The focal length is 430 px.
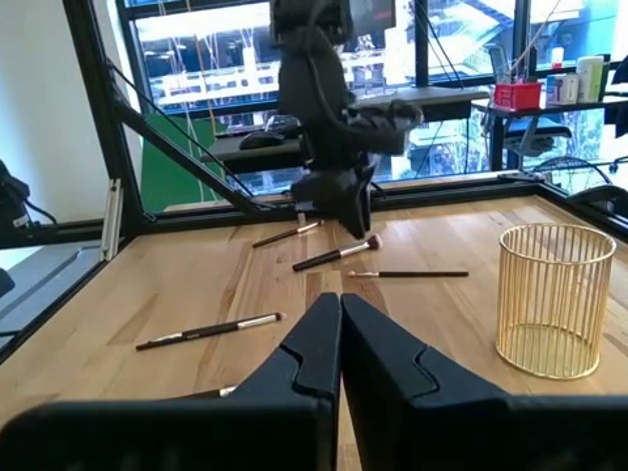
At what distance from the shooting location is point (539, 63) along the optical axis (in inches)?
133.08

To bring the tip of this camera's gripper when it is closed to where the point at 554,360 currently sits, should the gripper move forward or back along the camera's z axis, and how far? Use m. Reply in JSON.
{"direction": "forward", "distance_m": 0.223}

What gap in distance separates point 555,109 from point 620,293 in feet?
6.882

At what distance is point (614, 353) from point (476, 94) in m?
0.934

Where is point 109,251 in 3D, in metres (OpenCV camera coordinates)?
(-0.330, 0.027, 0.676)

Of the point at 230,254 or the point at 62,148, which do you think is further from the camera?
the point at 62,148

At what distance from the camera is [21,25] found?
2655 millimetres

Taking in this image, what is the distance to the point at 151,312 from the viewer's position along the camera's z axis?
0.498 metres

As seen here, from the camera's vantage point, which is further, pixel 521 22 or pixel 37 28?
pixel 521 22

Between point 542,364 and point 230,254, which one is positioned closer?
point 542,364

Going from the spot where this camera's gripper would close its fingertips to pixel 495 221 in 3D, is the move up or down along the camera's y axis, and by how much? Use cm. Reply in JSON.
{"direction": "up", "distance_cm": 3.9}

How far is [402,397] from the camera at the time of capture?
0.061m

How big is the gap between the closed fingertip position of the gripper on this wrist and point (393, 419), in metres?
0.045

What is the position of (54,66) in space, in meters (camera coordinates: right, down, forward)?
(-1.729, -1.126, 2.766)

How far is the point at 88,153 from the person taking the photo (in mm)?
2986

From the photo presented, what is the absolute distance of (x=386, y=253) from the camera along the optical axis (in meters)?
0.587

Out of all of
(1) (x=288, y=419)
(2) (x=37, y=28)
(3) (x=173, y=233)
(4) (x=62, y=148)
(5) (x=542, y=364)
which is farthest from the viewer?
(4) (x=62, y=148)

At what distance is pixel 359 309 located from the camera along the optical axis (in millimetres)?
94

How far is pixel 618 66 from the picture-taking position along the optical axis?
324.9cm

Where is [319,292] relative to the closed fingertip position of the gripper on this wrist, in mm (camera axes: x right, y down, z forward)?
(-2, 49, 394)

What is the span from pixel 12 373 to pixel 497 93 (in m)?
2.534

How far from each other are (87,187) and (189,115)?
969mm

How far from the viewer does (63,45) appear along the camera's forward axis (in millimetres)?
2737

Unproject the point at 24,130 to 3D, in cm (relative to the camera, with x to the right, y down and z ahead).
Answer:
(-198.7, -72.1, 284.5)

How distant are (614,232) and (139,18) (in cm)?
360.7

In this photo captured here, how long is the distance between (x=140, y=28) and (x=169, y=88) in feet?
1.602

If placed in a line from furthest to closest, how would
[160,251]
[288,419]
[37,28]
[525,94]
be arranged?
[37,28] > [525,94] > [160,251] > [288,419]
